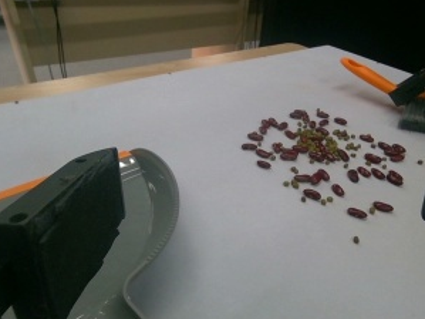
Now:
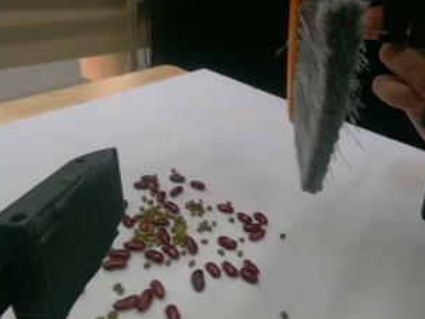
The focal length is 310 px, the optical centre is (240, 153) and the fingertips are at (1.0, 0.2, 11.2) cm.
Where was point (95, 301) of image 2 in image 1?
[280, 174]
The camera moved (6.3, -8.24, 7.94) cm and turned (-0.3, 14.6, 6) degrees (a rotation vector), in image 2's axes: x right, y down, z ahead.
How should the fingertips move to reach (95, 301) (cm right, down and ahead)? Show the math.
Match in image 1: (280, 174)
Lens distortion: small
Corrected for the turn = (280, 174) rotated by (0.3, -14.6, -6) degrees = (203, 172)
Shift in y = 172 − 301 = -129 px
Pixels from centre = 172 − 153 = 19 px
Depth = (focal length × move down − pixels from centre × move ahead) / shift = (310 × (-8.24) − 19 × 7.94) / (-129) = (-2554.4 − 150.86) / (-129) = -2705.26 / (-129) = 21.0 cm
Right of the camera = (x − centre x) × depth / focal length = (95 − 240) × 21.0 / 310 = -9.8 cm
Down from the camera = (y − centre y) × depth / focal length = (301 − 153) × 21.0 / 310 = 10.0 cm
From the fingertips = (right, down, depth) − fingertips = (-9.8, 10.0, 21.0) − (1.0, 0.2, 11.2) = (-10.8, 9.8, 9.8) cm
Between the fingers? no
